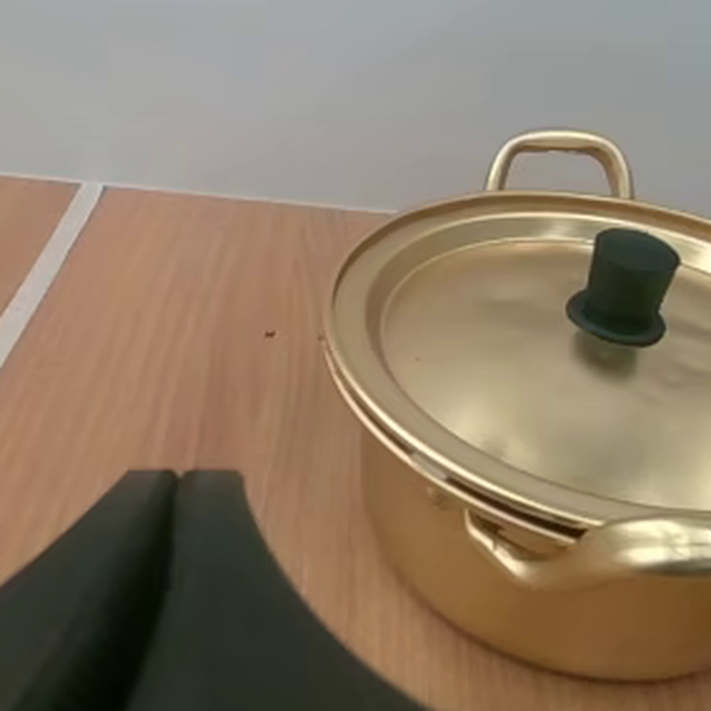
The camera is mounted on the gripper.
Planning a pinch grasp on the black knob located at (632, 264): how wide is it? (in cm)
2.0 centimetres
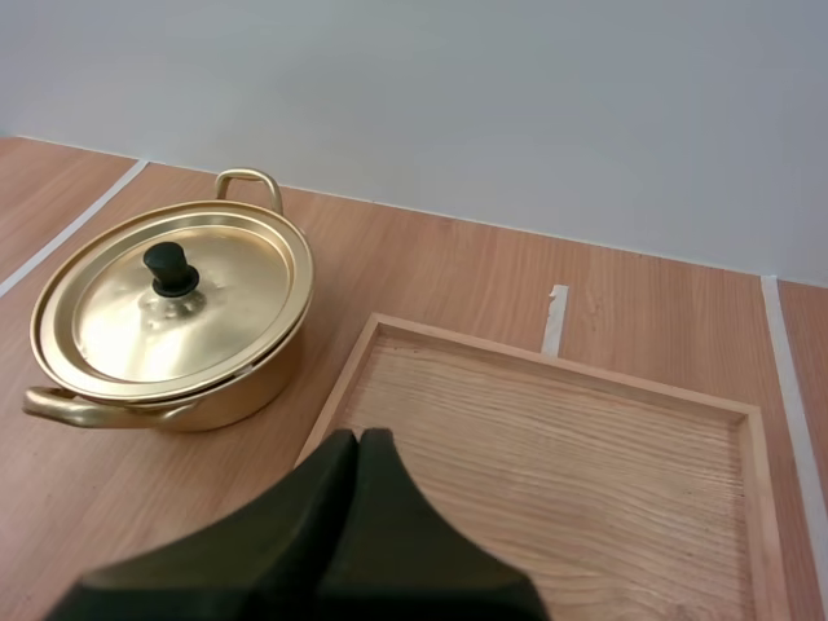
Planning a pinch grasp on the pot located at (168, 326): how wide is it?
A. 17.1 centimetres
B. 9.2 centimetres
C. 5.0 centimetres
A. 17.1 centimetres
